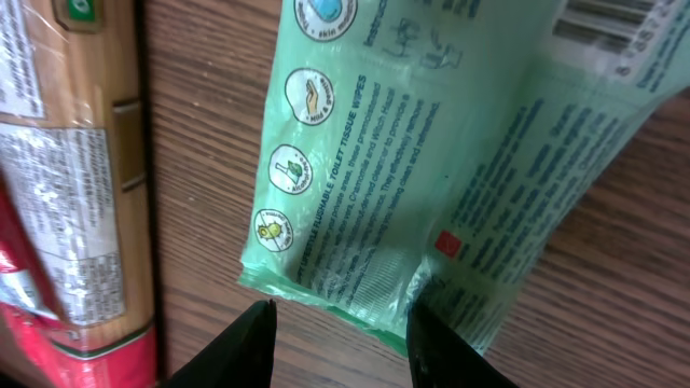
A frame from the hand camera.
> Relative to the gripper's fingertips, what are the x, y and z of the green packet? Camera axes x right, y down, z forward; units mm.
26, -54, -15
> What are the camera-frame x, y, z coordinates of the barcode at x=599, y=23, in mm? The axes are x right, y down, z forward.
52, -34, 69
